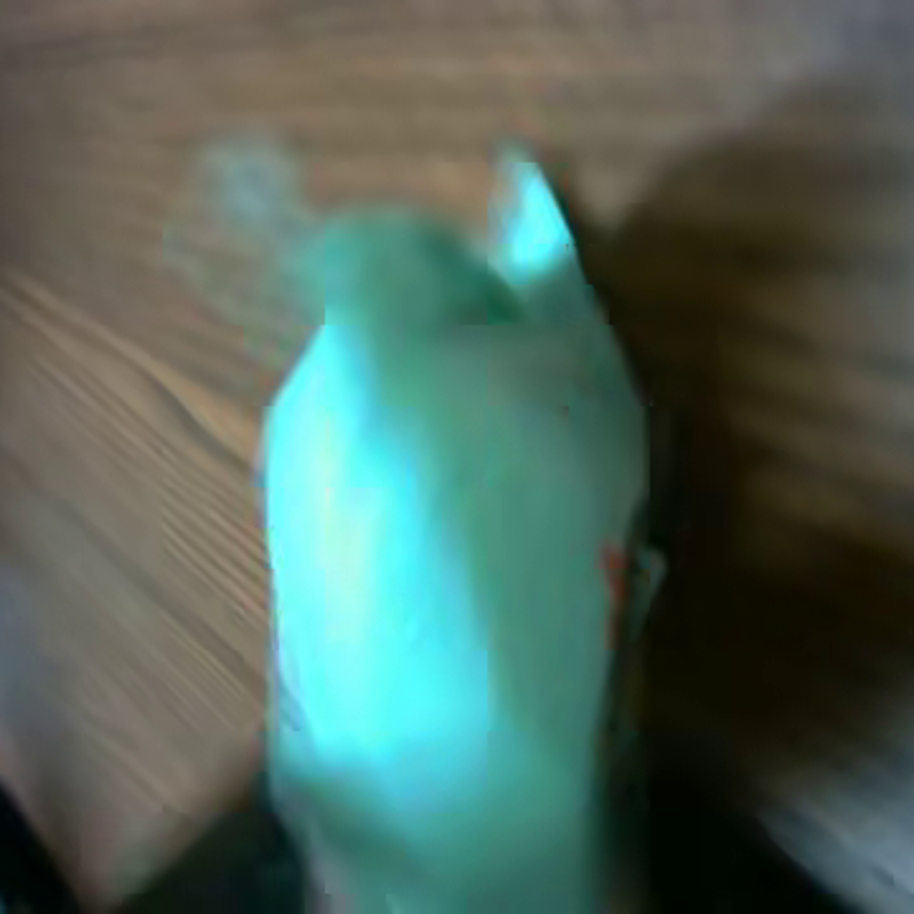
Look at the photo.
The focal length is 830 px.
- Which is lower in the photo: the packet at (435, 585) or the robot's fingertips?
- the robot's fingertips
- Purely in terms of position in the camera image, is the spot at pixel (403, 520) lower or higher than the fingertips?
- higher
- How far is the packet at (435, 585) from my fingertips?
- approx. 2.9 centimeters
